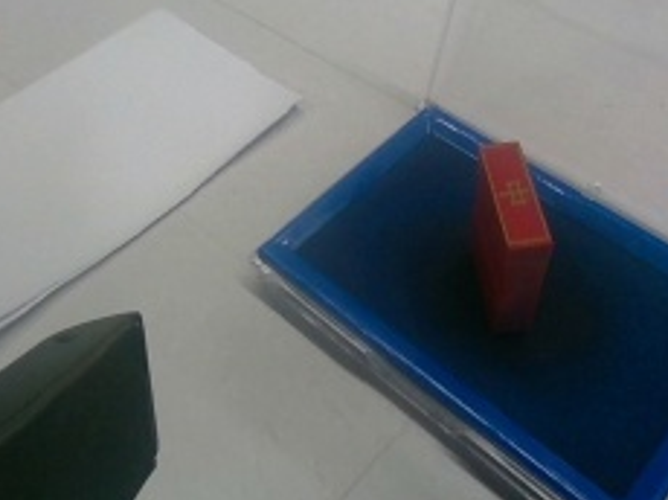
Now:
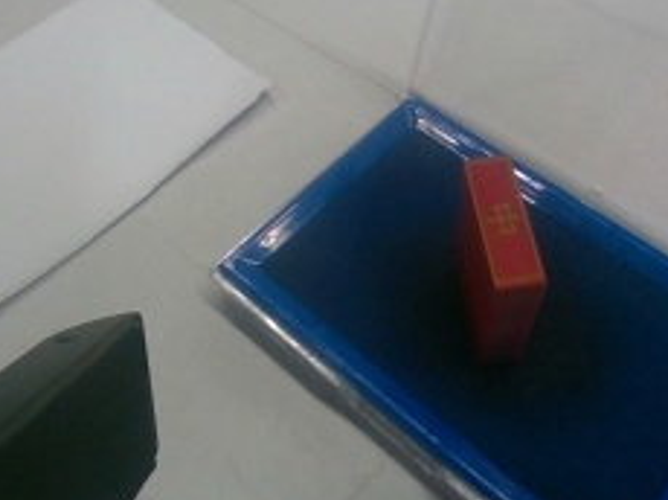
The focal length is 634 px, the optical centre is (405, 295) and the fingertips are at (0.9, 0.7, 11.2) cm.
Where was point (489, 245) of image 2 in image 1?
[502, 213]
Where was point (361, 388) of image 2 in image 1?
[387, 354]
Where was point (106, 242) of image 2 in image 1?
[152, 236]
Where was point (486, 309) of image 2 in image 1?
[499, 276]
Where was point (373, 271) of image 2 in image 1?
[396, 255]
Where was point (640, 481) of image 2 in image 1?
[639, 433]
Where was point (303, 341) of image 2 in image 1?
[334, 315]
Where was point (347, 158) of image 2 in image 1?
[371, 159]
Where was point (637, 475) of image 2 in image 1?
[636, 428]
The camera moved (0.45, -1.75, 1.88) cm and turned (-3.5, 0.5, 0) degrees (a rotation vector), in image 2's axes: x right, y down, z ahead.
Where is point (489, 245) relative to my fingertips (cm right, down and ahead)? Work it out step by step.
Match in image 1: (502, 213)
Lens distortion: small
Corrected for the turn = (502, 213) rotated by (3.5, -0.5, 0) degrees = (497, 173)
Disparity in y = 173 - 245 = -72 px
Pixels from centre = 173 - 295 = -122 px
Depth = (focal length * move down - pixels from centre * move ahead) / disparity = (634 * (-1.75) - (-122) * 1.88) / (-72) = (-1109.5 - (-229.36)) / (-72) = -880.14 / (-72) = 12.2 cm
Right of the camera = (x - centre x) * depth / focal length = (489 - 405) * 12.2 / 634 = 1.6 cm
Down from the camera = (y - centre y) * depth / focal length = (245 - 295) * 12.2 / 634 = -1.0 cm
Offset = (right, down, depth) - fingertips = (1.6, -1.0, 12.2) - (0.9, 0.7, 11.2) = (0.7, -1.7, 1.0) cm
Is that point where the fingertips would close? maybe
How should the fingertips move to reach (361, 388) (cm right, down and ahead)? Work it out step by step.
Match in image 1: (387, 354)
Lens distortion: small
Corrected for the turn = (387, 354) rotated by (3.5, -0.5, 0) degrees = (382, 315)
Disparity in y = 315 - 388 = -73 px
Pixels from centre = 315 - 295 = 20 px
Depth = (focal length * move down - pixels from centre * move ahead) / disparity = (634 * (-1.75) - 20 * 1.88) / (-73) = (-1109.5 - 37.6) / (-73) = -1147.1 / (-73) = 15.7 cm
Right of the camera = (x - centre x) * depth / focal length = (361 - 405) * 15.7 / 634 = -1.1 cm
Down from the camera = (y - centre y) * depth / focal length = (388 - 295) * 15.7 / 634 = 2.3 cm
Offset = (right, down, depth) - fingertips = (-1.1, 2.3, 15.7) - (0.9, 0.7, 11.2) = (-2.0, 1.6, 4.5) cm
Is that point where the fingertips would close? no
